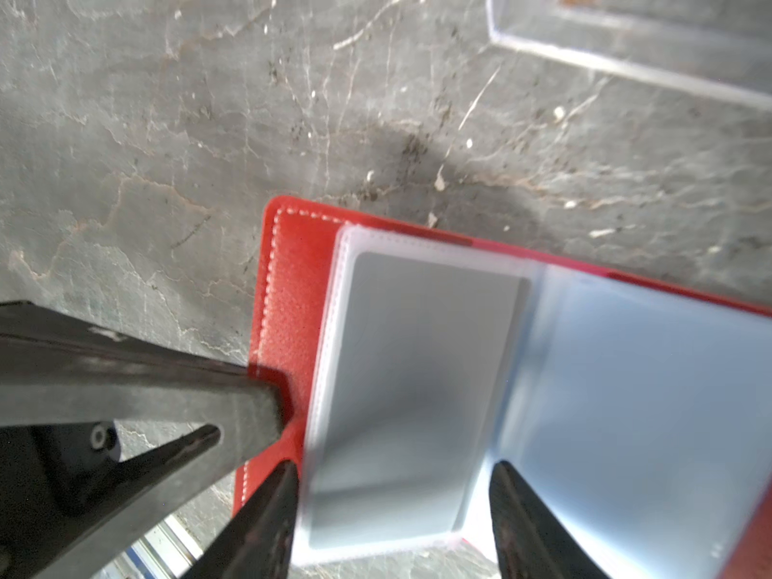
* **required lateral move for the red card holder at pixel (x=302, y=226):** left
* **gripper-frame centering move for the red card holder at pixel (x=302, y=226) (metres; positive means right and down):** -0.02, -0.06
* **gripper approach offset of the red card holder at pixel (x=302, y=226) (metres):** 0.02
